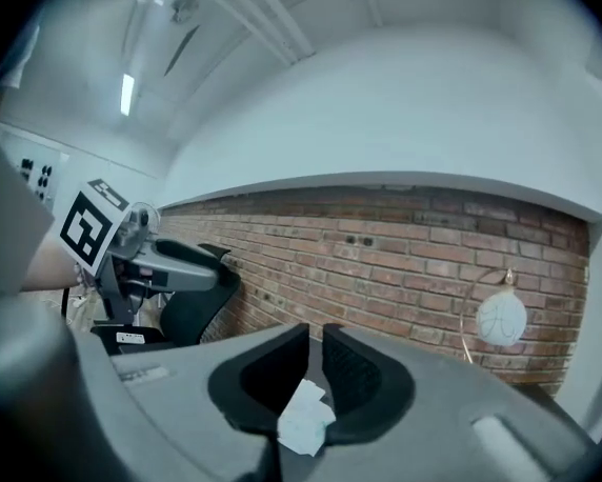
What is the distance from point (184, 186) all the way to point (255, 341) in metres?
2.330

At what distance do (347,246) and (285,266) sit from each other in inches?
13.08

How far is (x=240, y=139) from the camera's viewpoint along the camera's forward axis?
1.106 metres

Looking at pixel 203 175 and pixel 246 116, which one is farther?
pixel 203 175

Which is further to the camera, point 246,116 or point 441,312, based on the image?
point 246,116

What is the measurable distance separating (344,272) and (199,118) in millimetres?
3677

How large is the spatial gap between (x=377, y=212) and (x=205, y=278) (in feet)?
2.032

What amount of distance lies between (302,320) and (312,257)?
0.297m

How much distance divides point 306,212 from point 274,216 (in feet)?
0.728

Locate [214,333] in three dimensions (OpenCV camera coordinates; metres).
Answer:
(-0.683, 0.703, 1.059)

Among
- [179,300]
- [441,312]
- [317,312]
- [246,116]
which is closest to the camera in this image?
[441,312]

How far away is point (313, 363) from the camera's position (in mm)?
451

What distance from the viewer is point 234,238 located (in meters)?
1.097

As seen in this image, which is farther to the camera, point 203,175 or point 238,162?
point 203,175

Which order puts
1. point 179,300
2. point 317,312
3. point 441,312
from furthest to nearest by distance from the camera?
point 179,300, point 317,312, point 441,312

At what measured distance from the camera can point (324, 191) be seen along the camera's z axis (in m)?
0.754

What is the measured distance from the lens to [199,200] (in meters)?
1.513

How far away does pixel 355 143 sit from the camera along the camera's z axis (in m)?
0.550

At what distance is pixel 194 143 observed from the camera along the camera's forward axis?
2111 mm

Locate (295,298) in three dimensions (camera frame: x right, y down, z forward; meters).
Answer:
(-0.030, 0.273, 0.730)

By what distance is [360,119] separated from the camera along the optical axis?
1.824ft

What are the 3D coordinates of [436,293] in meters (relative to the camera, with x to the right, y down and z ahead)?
(0.465, 0.182, 0.423)

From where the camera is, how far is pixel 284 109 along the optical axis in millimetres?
876
